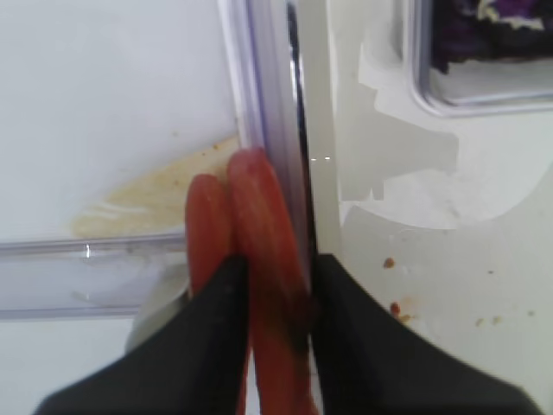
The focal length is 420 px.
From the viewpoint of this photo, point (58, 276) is 0.173 m away.
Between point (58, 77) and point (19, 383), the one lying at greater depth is point (19, 383).
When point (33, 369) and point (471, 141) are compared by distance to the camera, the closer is point (471, 141).
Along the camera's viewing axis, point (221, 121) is 0.144 m out.
